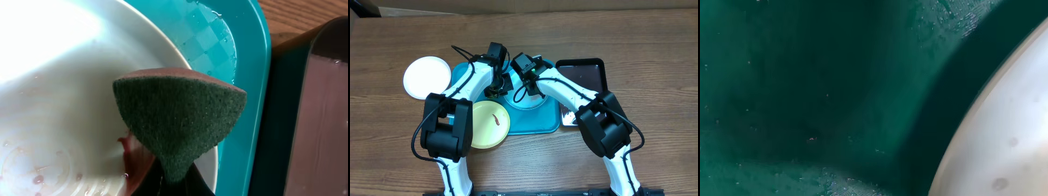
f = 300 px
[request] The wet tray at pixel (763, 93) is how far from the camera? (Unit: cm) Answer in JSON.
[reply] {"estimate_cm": 9}
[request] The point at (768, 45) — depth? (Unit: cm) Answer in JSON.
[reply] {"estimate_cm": 9}
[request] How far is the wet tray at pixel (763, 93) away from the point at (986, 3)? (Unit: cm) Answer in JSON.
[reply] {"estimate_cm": 7}
